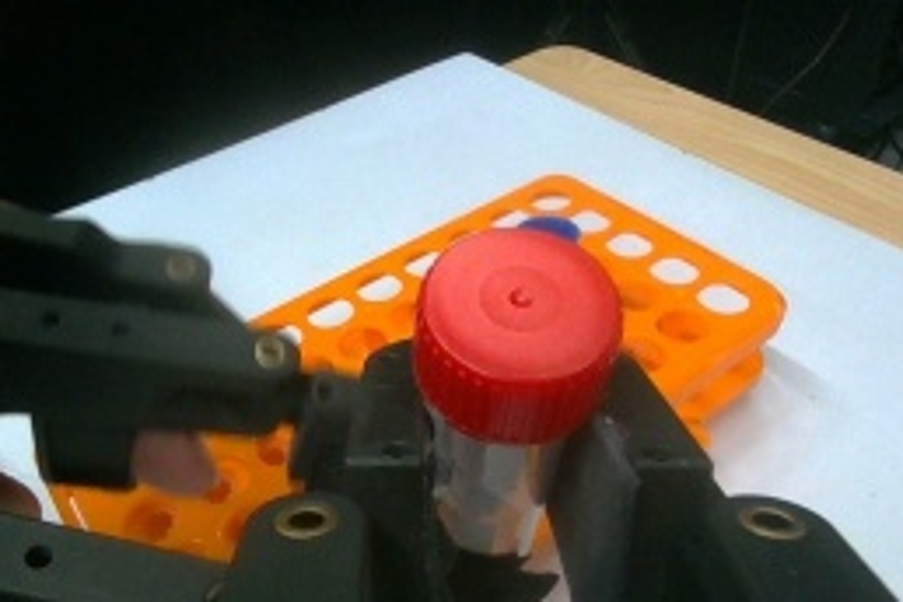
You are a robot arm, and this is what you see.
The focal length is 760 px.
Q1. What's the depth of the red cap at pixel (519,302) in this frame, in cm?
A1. ~6.6 cm

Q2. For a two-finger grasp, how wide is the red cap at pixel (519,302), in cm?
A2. ~1.7 cm

